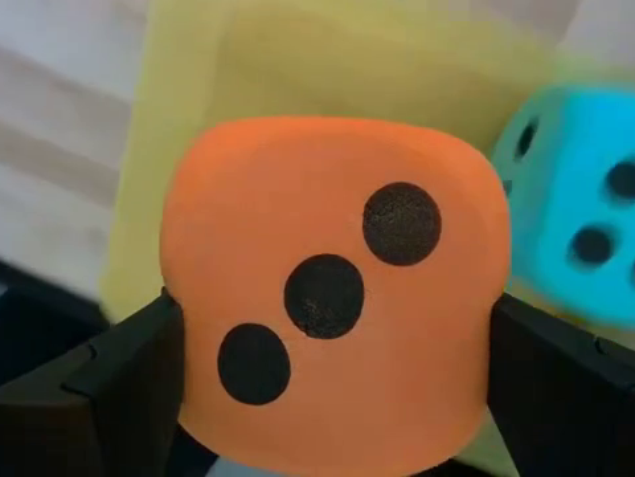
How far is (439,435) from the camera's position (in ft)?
0.310

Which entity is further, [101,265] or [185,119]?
[101,265]

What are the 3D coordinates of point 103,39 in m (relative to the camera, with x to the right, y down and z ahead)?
(-0.122, -0.114, 0.239)

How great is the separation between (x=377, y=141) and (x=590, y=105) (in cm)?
10.8

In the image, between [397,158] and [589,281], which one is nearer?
[397,158]

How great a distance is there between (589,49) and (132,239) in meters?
0.278

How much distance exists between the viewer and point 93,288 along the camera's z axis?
0.962 feet

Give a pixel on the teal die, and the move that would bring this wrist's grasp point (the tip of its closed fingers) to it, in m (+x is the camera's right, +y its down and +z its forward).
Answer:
(611,211), offset (0.097, -0.027, 0.045)

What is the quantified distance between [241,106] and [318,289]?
0.589 feet

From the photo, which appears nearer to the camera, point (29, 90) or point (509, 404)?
point (509, 404)

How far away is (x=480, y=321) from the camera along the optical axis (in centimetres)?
9.4

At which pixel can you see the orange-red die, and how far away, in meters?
[327,292], 0.090 meters

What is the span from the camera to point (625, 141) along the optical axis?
0.152m

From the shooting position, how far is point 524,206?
17.1cm

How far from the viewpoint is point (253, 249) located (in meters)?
0.089

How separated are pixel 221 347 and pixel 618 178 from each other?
0.483 ft

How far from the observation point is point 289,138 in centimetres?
8.8

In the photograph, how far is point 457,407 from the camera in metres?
0.094

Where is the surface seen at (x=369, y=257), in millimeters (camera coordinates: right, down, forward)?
(11, 4, 90)
